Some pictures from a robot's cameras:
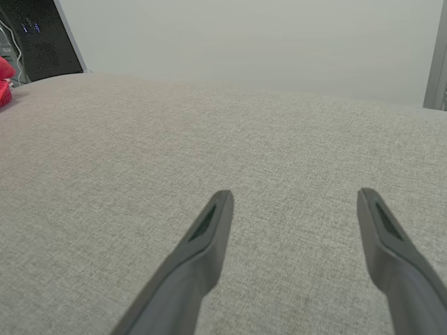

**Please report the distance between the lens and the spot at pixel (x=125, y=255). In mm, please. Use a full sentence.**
The spot at pixel (x=125, y=255) appears at a camera distance of 173 mm.

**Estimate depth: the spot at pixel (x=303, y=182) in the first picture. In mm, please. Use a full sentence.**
The camera's distance to the spot at pixel (x=303, y=182) in the first picture comes out to 194 mm.

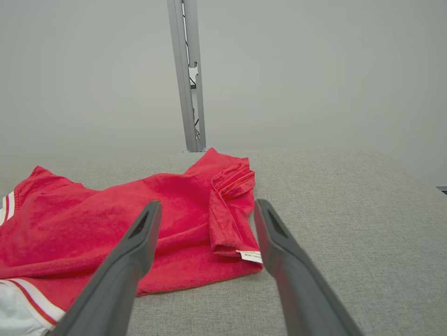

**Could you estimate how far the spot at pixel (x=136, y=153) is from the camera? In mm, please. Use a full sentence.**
The range from the camera to the spot at pixel (x=136, y=153) is 779 mm.

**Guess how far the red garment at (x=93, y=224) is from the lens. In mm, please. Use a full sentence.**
In this image, the depth of the red garment at (x=93, y=224) is roughly 244 mm.

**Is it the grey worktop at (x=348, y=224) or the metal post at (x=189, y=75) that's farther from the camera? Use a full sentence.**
Of the grey worktop at (x=348, y=224) and the metal post at (x=189, y=75), the one farther from the camera is the metal post.

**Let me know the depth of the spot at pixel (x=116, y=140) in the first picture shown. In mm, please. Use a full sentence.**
The range from the camera to the spot at pixel (x=116, y=140) in the first picture shown is 291 mm.

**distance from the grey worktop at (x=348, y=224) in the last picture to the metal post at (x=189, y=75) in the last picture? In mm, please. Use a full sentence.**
The distance separating the grey worktop at (x=348, y=224) in the last picture and the metal post at (x=189, y=75) in the last picture is roughly 580 mm.

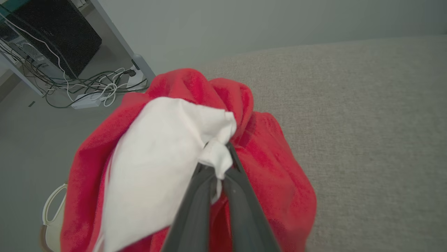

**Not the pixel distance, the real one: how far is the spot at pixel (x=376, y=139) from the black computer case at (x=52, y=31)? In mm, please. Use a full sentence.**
Between the spot at pixel (x=376, y=139) and the black computer case at (x=52, y=31), the distance is 1567 mm.

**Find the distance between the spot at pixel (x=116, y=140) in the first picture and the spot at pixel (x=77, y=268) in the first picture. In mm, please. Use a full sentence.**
Going straight from the spot at pixel (x=116, y=140) in the first picture to the spot at pixel (x=77, y=268) in the first picture covers 140 mm.

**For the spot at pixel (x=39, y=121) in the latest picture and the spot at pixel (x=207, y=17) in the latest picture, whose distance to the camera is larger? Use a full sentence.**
Measured from the camera, the farther of the spot at pixel (x=39, y=121) in the latest picture and the spot at pixel (x=207, y=17) in the latest picture is the spot at pixel (x=39, y=121) in the latest picture.

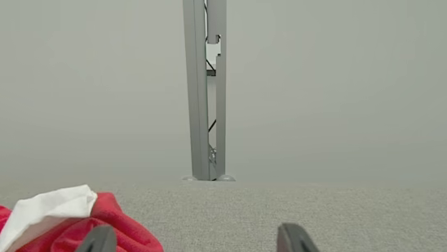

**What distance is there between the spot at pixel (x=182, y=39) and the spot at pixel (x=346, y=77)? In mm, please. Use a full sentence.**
Taking depth into account, the spot at pixel (x=182, y=39) and the spot at pixel (x=346, y=77) are 290 mm apart.

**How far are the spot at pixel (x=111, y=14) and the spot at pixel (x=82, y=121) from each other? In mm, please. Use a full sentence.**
A straight line from the spot at pixel (x=111, y=14) to the spot at pixel (x=82, y=121) would be 204 mm long.

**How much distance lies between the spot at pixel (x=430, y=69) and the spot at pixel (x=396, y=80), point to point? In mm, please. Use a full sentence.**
A string stretched from the spot at pixel (x=430, y=69) to the spot at pixel (x=396, y=80) would measure 55 mm.

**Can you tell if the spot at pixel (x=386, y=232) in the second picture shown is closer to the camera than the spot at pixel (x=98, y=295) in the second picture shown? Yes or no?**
no

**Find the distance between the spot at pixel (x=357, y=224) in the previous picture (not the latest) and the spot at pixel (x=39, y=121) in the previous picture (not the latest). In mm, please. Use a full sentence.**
From the spot at pixel (x=357, y=224) in the previous picture (not the latest) to the spot at pixel (x=39, y=121) in the previous picture (not the latest) it is 1600 mm.

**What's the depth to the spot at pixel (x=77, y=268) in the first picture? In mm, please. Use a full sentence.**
The estimated depth of the spot at pixel (x=77, y=268) in the first picture from the camera is 174 mm.

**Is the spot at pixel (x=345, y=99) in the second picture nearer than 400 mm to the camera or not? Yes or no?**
no

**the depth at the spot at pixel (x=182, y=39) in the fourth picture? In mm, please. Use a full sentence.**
The scene depth at the spot at pixel (x=182, y=39) in the fourth picture is 726 mm.

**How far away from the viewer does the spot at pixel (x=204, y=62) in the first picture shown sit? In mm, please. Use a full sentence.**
The spot at pixel (x=204, y=62) in the first picture shown lies at roughly 783 mm from the camera.

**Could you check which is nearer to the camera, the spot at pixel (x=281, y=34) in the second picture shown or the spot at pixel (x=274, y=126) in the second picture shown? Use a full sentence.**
In the depth comparison of the spot at pixel (x=281, y=34) in the second picture shown and the spot at pixel (x=274, y=126) in the second picture shown, the closer one is the spot at pixel (x=281, y=34) in the second picture shown.

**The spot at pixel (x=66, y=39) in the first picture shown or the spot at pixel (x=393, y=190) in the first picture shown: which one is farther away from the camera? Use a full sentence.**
Measured from the camera, the farther of the spot at pixel (x=66, y=39) in the first picture shown and the spot at pixel (x=393, y=190) in the first picture shown is the spot at pixel (x=66, y=39) in the first picture shown.

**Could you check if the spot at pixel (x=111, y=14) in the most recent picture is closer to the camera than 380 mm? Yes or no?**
no

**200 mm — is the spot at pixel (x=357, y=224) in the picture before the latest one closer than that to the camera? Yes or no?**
yes

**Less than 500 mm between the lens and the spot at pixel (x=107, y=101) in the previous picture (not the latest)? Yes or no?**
no

